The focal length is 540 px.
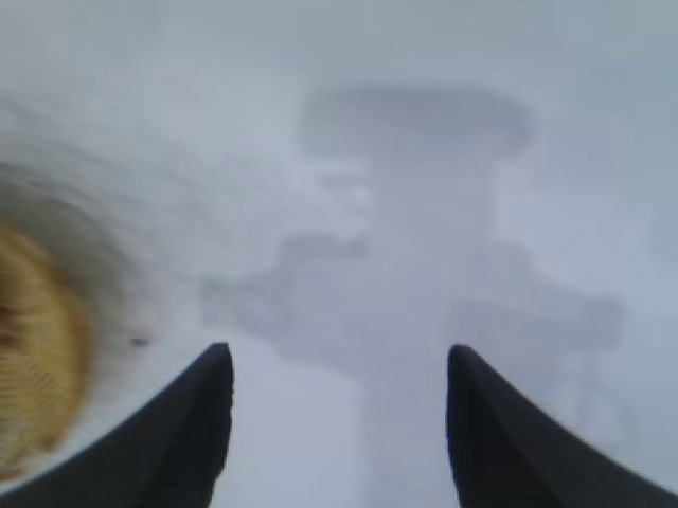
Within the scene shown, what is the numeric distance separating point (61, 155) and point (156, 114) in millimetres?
44

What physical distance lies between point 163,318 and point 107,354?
0.103 ft

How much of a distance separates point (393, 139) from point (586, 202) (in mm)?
82

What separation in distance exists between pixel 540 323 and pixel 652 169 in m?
0.075

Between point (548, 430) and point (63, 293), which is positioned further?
point (63, 293)

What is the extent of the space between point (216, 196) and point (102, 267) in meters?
0.059

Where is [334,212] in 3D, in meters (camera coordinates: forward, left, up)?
(0.230, 0.003, 0.013)

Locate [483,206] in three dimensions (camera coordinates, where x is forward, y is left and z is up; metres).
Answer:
(0.224, -0.058, 0.015)

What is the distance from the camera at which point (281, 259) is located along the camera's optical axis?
0.766ft

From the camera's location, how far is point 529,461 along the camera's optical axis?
3.03 inches

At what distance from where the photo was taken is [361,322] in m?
0.236

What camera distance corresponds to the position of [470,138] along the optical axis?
0.221m

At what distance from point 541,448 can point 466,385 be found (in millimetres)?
24

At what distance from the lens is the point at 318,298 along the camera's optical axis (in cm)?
23.6

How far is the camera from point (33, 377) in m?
0.232

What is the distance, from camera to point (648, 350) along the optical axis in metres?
0.228

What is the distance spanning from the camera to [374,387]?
0.240 m

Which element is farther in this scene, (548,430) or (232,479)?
(232,479)

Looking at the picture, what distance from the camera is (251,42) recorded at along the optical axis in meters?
0.221

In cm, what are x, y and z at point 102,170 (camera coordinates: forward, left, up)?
(23.0, 10.1, 3.0)
